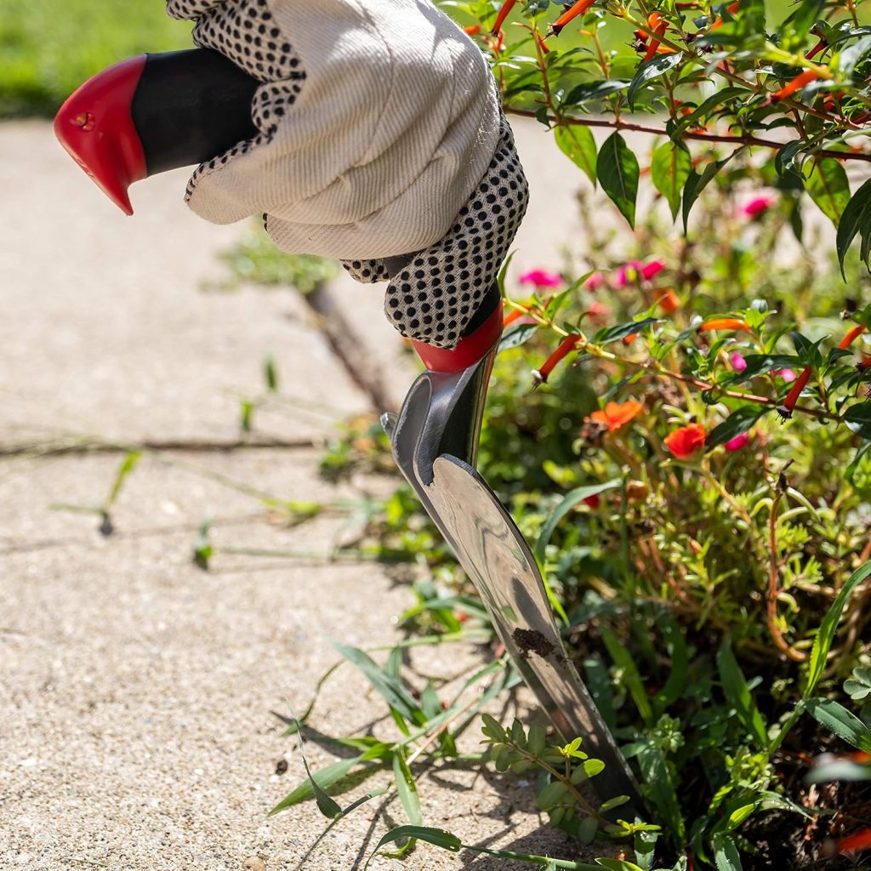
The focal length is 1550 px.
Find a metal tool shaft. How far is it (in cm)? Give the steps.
Location: (496, 555)
Edges: (415, 381), (621, 812)
Size in the image = sqrt((621 - 415)^2 + (812 - 381)^2) = 478 px
True size ≈ 16.8 cm
Depth = focal length * true size / size in the image = 1550 * 16.8 / 478 = 54.5 cm
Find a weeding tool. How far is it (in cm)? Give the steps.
Location: (431, 409)
Edges: (133, 59), (640, 806)
Size in the image = sqrt((640 - 133)^2 + (806 - 59)^2) = 903 px
True size ≈ 31.0 cm
Depth = focal length * true size / size in the image = 1550 * 31.0 / 903 = 53.2 cm
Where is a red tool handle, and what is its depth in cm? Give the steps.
Location: (193, 133)
Edges: (88, 80), (497, 341)
Size in the image = sqrt((497 - 88)^2 + (341 - 80)^2) = 485 px
True size ≈ 15.1 cm
Depth = focal length * true size / size in the image = 1550 * 15.1 / 485 = 48.3 cm
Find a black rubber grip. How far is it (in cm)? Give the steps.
Location: (190, 108)
Edges: (142, 145), (242, 70)
Size in the image = sqrt((242 - 142)^2 + (145 - 70)^2) = 125 px
True size ≈ 3.9 cm
Depth = focal length * true size / size in the image = 1550 * 3.9 / 125 = 48.4 cm
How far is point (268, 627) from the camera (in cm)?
71.5
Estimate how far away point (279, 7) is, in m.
0.475
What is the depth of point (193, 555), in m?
0.780
